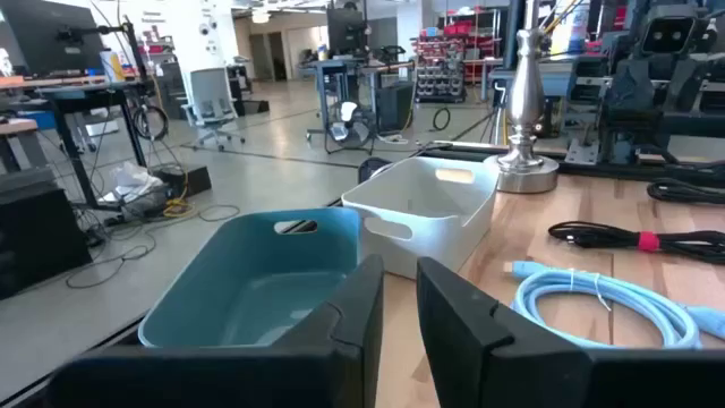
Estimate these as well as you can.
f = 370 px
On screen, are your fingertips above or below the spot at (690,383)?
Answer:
above
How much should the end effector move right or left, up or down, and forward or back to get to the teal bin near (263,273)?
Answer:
left 0.122 meters, then down 0.146 meters, then forward 0.251 meters
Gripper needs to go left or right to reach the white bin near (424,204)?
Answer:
right
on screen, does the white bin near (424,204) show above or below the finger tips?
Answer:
above
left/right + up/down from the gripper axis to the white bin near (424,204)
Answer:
right 0.070 meters, then down 0.116 meters
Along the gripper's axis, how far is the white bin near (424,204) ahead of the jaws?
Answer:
0.389 meters
